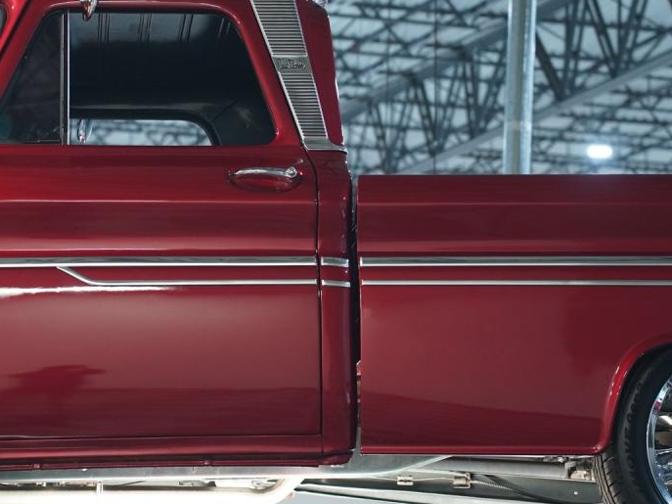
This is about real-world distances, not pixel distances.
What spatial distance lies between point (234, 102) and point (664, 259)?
5.28ft

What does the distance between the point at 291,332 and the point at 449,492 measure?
4.10ft

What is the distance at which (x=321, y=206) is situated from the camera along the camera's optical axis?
146 inches

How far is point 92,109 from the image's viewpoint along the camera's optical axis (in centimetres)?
463

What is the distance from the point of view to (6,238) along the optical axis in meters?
3.61

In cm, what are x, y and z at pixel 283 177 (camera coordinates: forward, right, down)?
(375, -16, -23)

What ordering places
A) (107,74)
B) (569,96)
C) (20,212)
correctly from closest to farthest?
(20,212)
(107,74)
(569,96)

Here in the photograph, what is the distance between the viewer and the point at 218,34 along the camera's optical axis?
4155mm

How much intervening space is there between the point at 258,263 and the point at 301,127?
0.53m

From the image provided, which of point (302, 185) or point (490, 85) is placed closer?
point (302, 185)

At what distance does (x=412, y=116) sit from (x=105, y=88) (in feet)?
94.4

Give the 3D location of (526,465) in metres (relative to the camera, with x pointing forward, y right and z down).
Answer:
(4.23, 0.65, 0.73)

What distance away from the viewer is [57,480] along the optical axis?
3.78m

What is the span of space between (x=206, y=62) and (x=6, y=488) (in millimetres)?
1668

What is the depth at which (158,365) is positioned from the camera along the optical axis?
3.63 metres

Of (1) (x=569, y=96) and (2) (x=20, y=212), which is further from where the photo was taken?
(1) (x=569, y=96)

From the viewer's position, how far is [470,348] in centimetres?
370

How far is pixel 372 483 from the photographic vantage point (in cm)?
464

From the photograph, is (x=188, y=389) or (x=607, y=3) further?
(x=607, y=3)

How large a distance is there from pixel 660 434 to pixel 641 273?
2.30 feet

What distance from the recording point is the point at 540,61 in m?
25.9

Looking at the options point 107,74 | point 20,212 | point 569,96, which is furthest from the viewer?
point 569,96

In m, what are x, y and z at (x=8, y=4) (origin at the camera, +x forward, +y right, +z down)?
(3.93, -1.07, -0.81)
